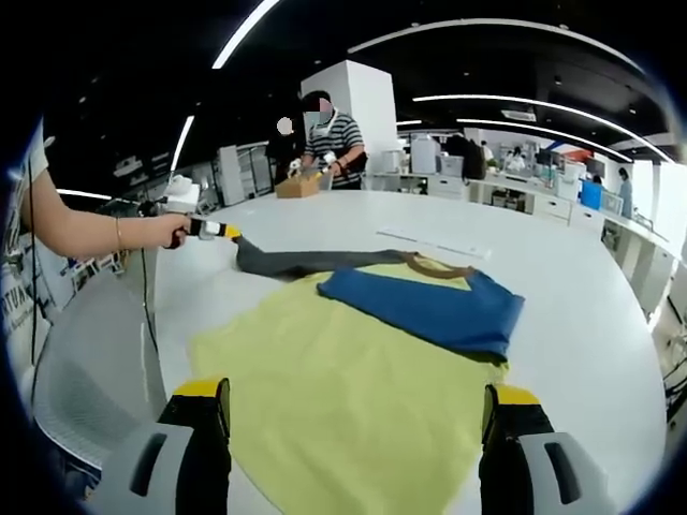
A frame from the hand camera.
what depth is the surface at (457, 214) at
Maybe 73.5 cm.
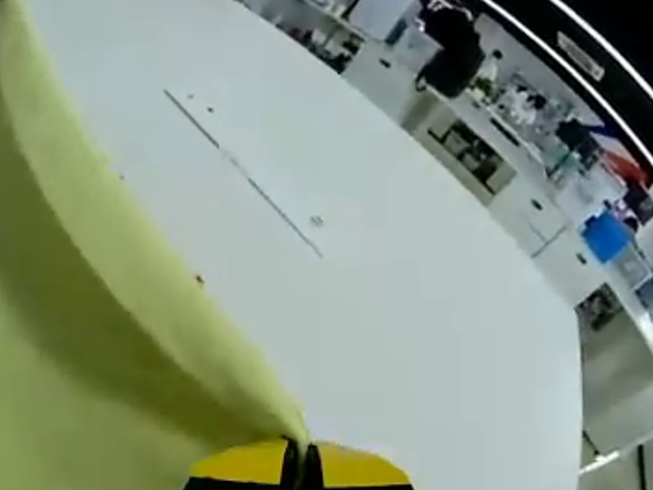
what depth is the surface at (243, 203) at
Maybe 37.0 cm.
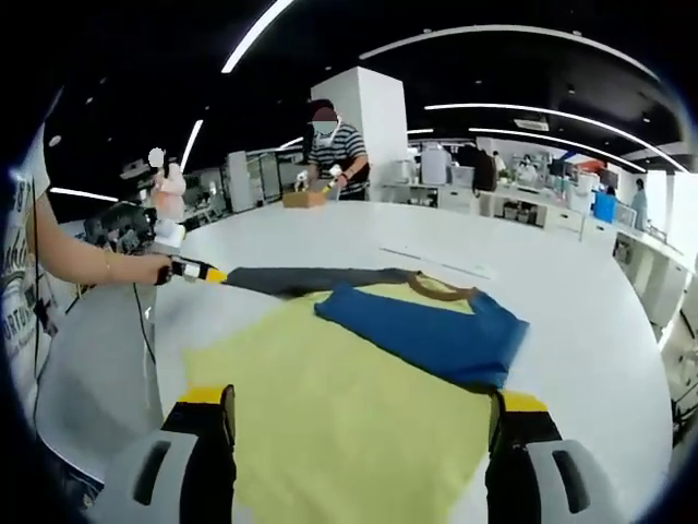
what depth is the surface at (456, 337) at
Maybe 27.1 cm.
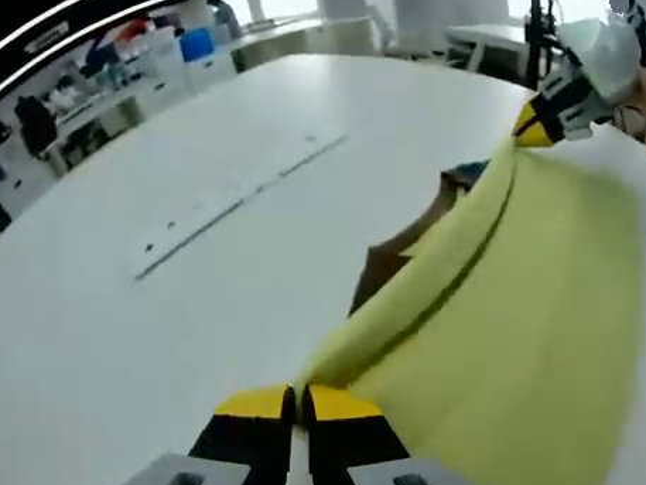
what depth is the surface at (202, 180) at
Maybe 32.7 cm.
